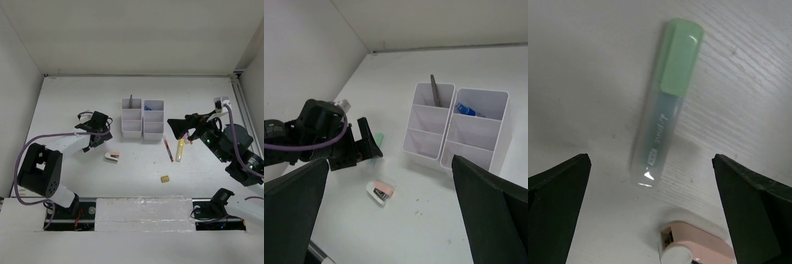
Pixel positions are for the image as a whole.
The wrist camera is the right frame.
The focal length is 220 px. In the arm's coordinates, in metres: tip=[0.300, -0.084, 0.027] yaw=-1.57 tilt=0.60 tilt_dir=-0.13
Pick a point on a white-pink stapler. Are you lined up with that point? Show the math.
White-pink stapler: at (695, 250)
Going straight down, the gripper lands at: (651, 156)
Offset right in the image ≈ 0.033 m
Offset up in the image ≈ -0.080 m
Image right, in the arm's axes = (cos(yaw), sin(yaw)) = (cos(-1.57), sin(-1.57)) = (0.001, -1.000)
Image up, in the arm's axes = (-sin(yaw), cos(yaw)) = (1.000, 0.001)
Move = offset right × image right + offset up × image up = 0.033 × (0.001, -1.000) + (-0.080) × (1.000, 0.001) = (-0.080, -0.033) m
Target = tip + move = (0.300, -0.084) + (-0.080, -0.033) = (0.220, -0.117) m
Distance to move = √((-0.080)² + (-0.033)²) = 0.087 m
Lined up (within 0.02 m)? 0.087 ≥ 0.02, so no
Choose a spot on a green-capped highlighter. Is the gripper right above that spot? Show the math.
Green-capped highlighter: at (668, 104)
Going straight down, the gripper lands at: (651, 156)
Offset right in the image ≈ 0.012 m
Offset up in the image ≈ 0.036 m
Image right, in the arm's axes = (cos(yaw), sin(yaw)) = (cos(-1.57), sin(-1.57)) = (0.001, -1.000)
Image up, in the arm's axes = (-sin(yaw), cos(yaw)) = (1.000, 0.001)
Move = offset right × image right + offset up × image up = 0.012 × (0.001, -1.000) + 0.036 × (1.000, 0.001) = (0.036, -0.012) m
Target = tip + move = (0.300, -0.084) + (0.036, -0.012) = (0.336, -0.096) m
Distance to move = √(0.036² + (-0.012)²) = 0.038 m
Lined up (within 0.02 m)? 0.038 ≥ 0.02, so no
